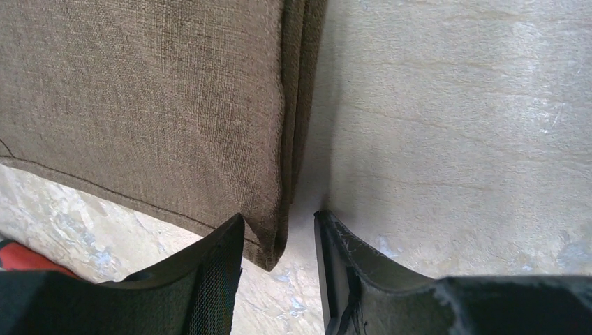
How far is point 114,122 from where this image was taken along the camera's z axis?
0.165 metres

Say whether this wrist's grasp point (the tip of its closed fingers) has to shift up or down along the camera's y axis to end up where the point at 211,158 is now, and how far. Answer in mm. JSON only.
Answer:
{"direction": "up", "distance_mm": 31}

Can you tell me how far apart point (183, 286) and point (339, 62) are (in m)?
0.095

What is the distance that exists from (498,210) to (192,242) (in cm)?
16.8

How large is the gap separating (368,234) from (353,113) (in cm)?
6.1

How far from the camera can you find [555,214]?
11.8 cm

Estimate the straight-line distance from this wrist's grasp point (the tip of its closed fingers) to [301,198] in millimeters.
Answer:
14

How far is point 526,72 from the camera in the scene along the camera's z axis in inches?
3.99

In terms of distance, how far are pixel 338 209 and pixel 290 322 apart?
0.097m

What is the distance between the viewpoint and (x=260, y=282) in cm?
18.8

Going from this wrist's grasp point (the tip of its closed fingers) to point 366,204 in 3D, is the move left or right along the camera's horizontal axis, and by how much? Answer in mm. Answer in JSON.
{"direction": "right", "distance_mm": 39}

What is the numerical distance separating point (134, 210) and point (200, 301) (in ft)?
0.466

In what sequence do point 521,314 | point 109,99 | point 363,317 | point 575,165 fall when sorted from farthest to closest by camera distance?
point 109,99 > point 575,165 > point 363,317 > point 521,314

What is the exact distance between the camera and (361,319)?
0.206 feet

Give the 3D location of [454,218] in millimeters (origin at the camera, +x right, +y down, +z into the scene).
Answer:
(68, 21, 132)

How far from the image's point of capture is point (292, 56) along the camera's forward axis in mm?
115

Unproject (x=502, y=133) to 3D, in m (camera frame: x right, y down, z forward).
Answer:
(0.076, -0.014, 0.112)

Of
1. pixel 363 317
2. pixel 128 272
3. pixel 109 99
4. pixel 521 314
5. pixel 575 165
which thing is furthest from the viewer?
pixel 128 272

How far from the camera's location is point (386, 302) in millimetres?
46

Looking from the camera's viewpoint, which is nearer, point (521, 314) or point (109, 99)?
point (521, 314)

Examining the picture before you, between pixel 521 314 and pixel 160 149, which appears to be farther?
pixel 160 149

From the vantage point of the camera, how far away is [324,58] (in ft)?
0.392

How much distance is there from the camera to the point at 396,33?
0.355 feet

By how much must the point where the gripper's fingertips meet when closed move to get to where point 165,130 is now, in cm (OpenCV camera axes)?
(-6.3, -4.6, 0.7)

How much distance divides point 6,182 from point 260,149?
0.224 meters

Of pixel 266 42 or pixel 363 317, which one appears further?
pixel 266 42

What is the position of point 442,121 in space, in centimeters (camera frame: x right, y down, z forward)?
(5.5, -1.9, 11.6)
